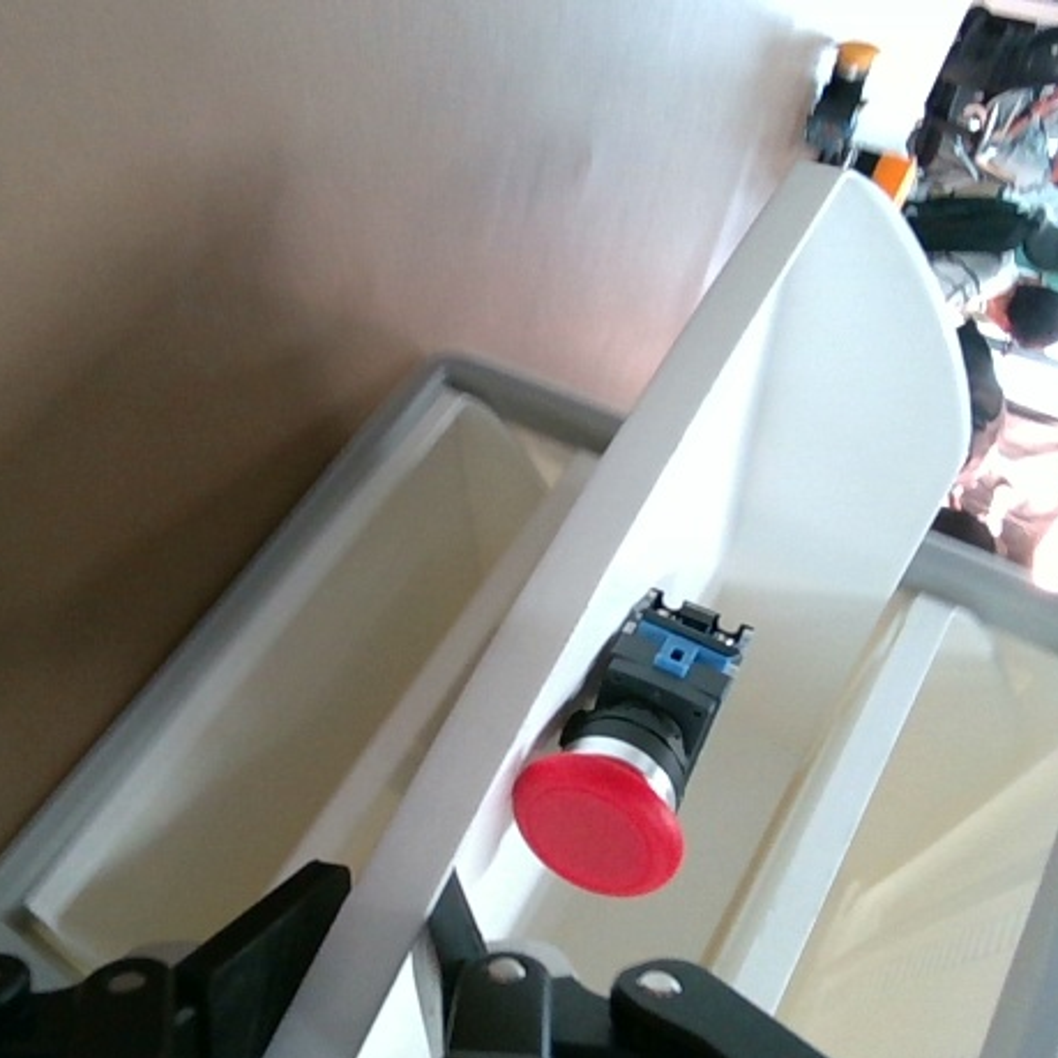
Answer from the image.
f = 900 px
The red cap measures 38 mm across.
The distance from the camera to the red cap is 182 mm.
